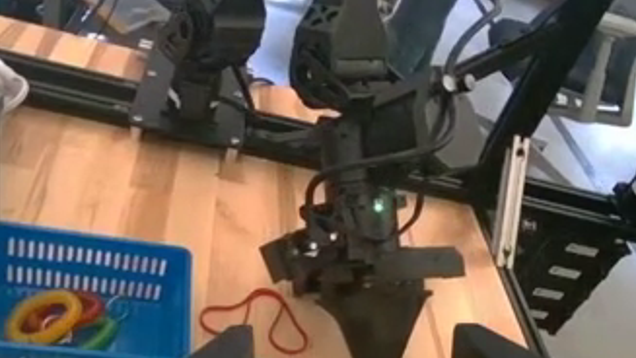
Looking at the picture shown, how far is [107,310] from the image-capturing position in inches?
19.18

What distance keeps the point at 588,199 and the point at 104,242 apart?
2.139ft

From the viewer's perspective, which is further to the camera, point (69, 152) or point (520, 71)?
point (520, 71)

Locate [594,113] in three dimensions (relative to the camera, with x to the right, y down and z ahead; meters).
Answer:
(1.027, -0.238, 2.396)

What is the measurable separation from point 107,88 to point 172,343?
36.5 cm

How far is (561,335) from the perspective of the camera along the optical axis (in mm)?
2074

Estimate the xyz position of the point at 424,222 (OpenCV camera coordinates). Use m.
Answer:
(0.124, 0.052, 0.737)

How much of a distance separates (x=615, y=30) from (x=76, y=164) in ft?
6.94

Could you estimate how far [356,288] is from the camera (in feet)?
1.60

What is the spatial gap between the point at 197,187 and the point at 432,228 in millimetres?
273

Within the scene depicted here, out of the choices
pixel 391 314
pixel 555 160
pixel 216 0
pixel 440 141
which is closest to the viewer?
pixel 440 141

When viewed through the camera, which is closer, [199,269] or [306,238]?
[306,238]

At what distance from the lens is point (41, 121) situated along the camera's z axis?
2.186ft

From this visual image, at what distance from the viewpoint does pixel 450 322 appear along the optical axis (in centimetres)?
60.8

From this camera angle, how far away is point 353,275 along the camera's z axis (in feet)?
1.59

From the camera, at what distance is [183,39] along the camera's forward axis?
65.4 cm

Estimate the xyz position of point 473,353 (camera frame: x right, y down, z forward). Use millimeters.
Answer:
(23, 26, 94)

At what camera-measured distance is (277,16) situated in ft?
10.64

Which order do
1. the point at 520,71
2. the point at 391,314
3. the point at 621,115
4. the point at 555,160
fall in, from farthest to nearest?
the point at 555,160
the point at 621,115
the point at 520,71
the point at 391,314

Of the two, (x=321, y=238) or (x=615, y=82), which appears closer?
(x=321, y=238)

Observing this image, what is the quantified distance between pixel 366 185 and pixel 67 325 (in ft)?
0.81

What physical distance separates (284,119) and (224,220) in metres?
0.20

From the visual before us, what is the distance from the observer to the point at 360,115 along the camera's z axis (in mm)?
485
